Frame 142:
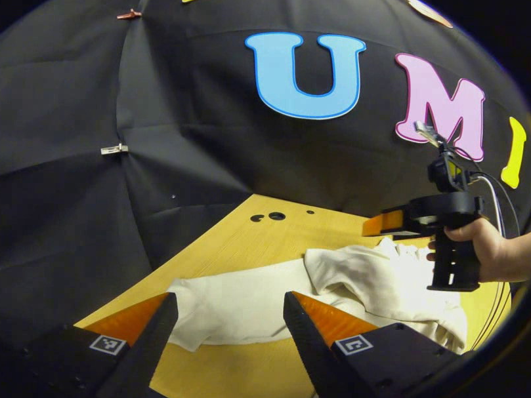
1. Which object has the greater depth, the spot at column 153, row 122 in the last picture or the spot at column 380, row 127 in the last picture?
The spot at column 153, row 122 in the last picture
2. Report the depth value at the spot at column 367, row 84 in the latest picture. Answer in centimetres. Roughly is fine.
~43 cm
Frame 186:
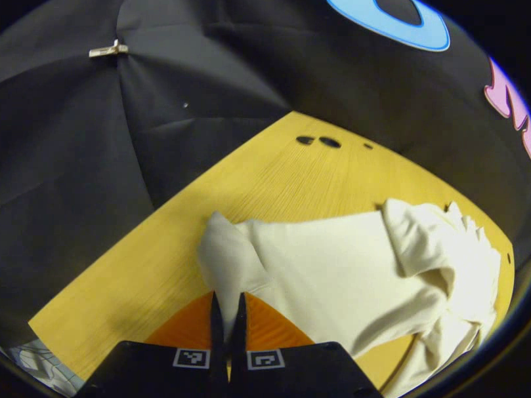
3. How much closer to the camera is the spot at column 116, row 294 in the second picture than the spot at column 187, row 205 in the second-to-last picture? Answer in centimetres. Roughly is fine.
59 cm
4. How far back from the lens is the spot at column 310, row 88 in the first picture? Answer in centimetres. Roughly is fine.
~49 cm
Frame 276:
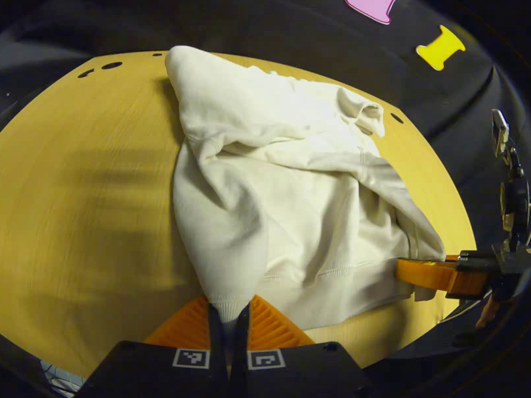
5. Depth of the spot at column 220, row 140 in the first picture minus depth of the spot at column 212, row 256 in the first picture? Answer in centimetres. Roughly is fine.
~20 cm
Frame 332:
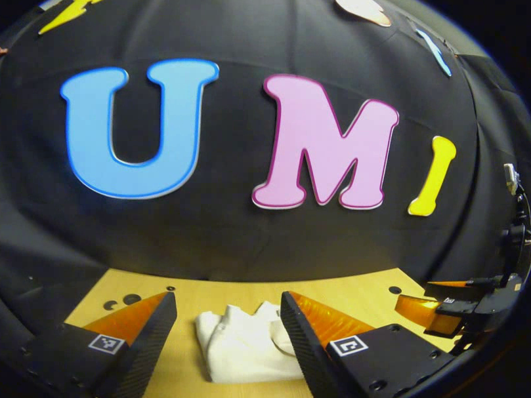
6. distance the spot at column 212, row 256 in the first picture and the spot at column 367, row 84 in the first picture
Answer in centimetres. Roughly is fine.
~64 cm
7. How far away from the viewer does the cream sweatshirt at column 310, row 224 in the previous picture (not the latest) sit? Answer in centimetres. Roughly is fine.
~19 cm
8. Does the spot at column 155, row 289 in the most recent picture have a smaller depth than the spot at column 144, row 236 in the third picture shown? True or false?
False
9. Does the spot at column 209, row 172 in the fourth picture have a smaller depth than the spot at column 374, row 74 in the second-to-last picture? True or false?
True
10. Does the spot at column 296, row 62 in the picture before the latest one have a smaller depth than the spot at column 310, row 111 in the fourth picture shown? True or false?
False
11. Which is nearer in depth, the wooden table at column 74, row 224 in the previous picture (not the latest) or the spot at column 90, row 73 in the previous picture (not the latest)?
The wooden table at column 74, row 224 in the previous picture (not the latest)
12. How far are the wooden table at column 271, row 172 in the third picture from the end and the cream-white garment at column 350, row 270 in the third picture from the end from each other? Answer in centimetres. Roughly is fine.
~21 cm
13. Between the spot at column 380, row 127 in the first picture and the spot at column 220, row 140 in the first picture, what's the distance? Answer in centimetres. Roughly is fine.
~50 cm
